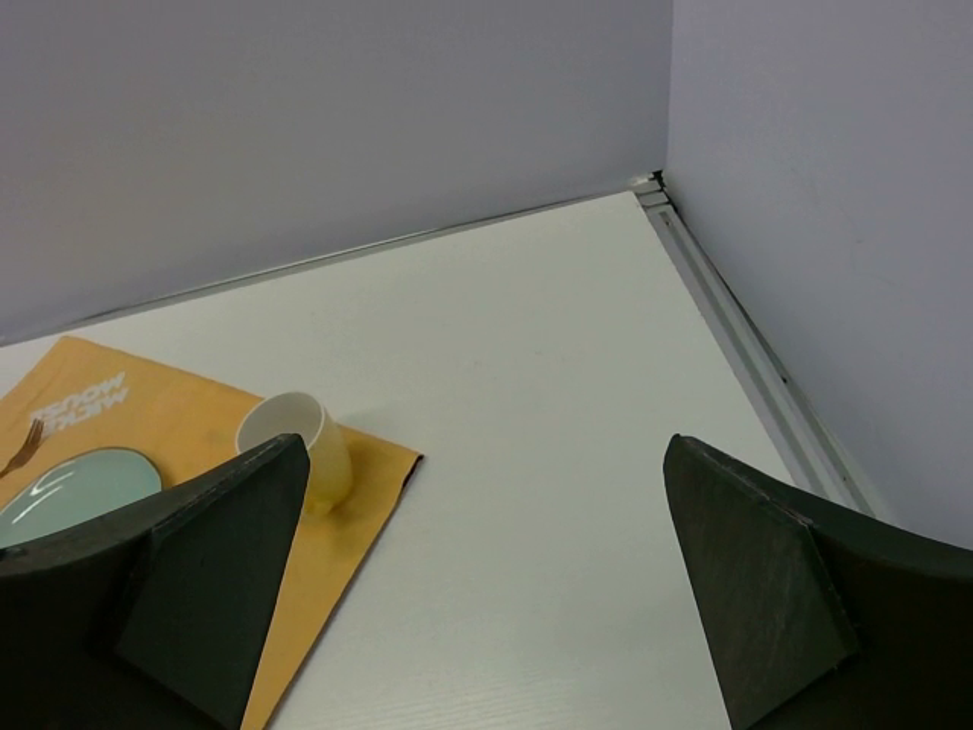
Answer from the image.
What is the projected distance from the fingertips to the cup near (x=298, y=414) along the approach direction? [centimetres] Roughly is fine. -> Something like 24 centimetres.
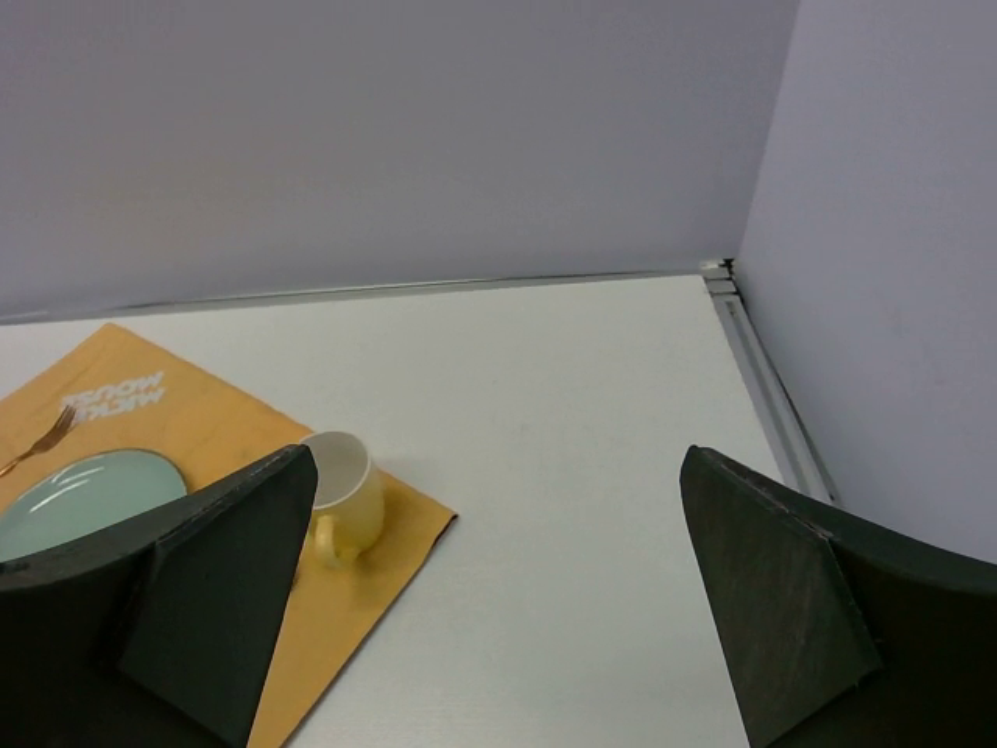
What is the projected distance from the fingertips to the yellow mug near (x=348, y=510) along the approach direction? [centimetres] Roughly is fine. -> Something like 16 centimetres.
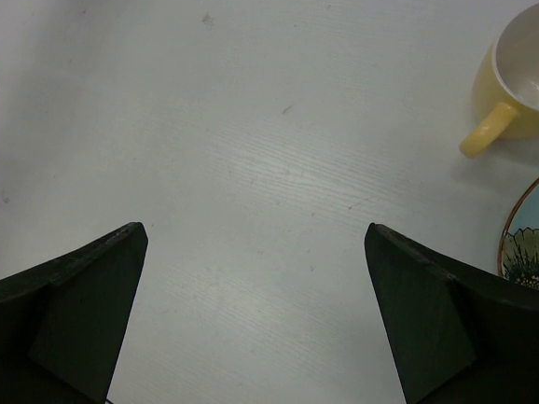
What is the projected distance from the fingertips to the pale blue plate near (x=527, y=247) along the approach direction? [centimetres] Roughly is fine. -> Something like 7 centimetres.
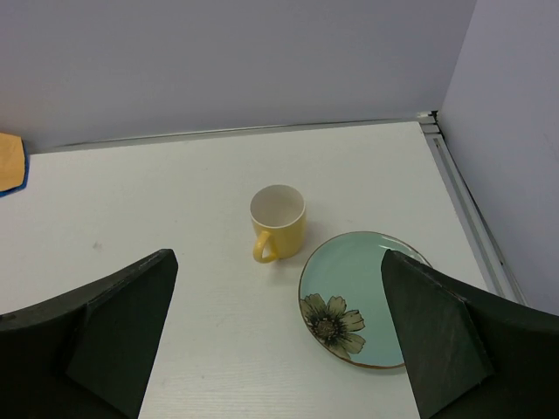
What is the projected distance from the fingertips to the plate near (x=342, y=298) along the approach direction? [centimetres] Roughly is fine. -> Something like 14 centimetres.
